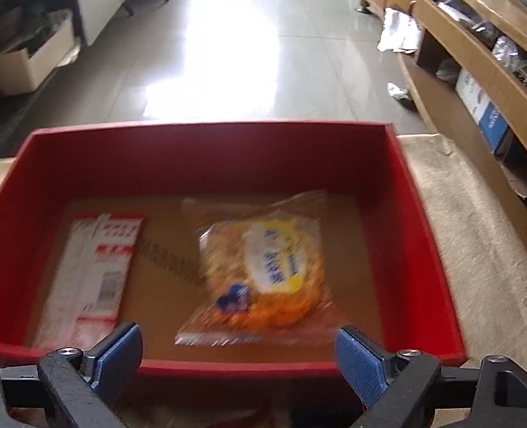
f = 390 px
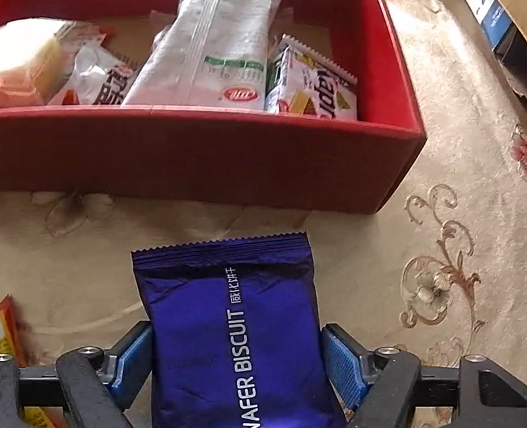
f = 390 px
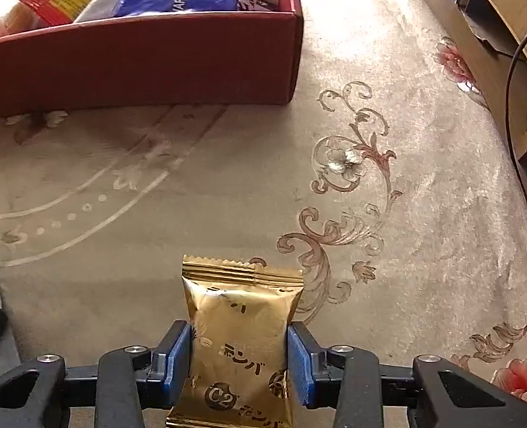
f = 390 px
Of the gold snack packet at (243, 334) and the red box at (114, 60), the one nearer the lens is the gold snack packet.
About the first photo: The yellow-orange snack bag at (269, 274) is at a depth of 23.3cm.
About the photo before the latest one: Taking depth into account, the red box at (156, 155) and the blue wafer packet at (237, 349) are 9.4cm apart.
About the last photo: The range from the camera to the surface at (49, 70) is 20.2cm.
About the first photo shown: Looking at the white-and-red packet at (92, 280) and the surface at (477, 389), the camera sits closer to the surface at (477, 389).
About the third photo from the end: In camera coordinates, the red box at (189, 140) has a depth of 28.5cm.
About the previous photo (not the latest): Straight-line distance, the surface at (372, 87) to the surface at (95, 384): 20.0cm.
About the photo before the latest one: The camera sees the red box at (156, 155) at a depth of 17.4cm.
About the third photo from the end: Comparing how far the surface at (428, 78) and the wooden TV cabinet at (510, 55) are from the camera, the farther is the surface at (428, 78).
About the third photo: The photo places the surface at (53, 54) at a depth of 19.1cm.
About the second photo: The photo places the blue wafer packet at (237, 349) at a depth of 12.6cm.
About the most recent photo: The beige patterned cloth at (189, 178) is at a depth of 21.6cm.
